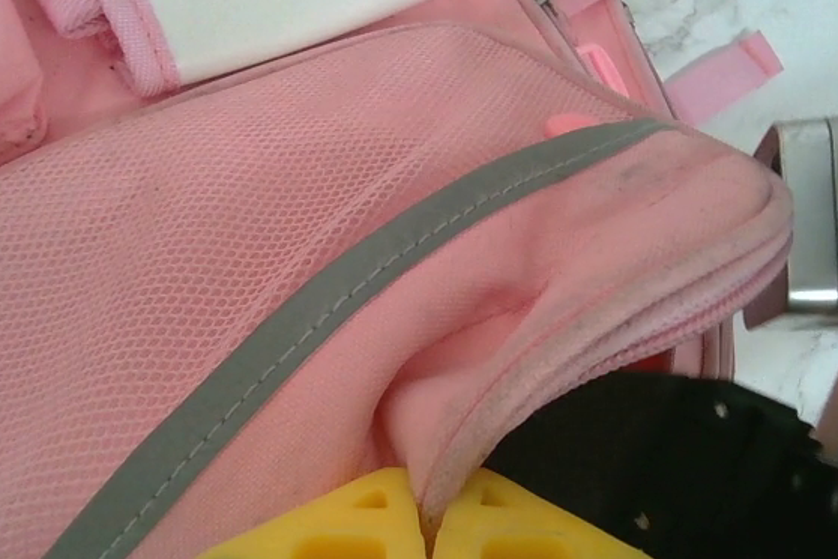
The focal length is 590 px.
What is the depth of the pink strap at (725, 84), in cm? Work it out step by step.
True size ≈ 3.0 cm
Edges: (707, 55), (737, 102)
Size in pixels = √((737 − 707)² + (102 − 55)²) = 56 px
Depth = focal length × true size / size in pixels = 590 × 3.0 / 56 = 31.6 cm
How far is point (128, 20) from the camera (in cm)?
14.6
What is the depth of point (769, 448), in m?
0.106
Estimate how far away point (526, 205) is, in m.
0.113
